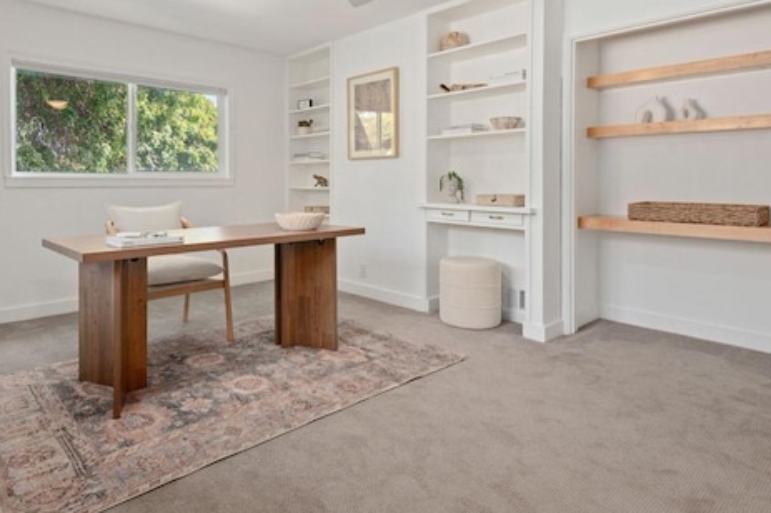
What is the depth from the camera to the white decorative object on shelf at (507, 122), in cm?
372.3
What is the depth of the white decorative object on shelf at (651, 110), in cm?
342.0
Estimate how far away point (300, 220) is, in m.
3.020
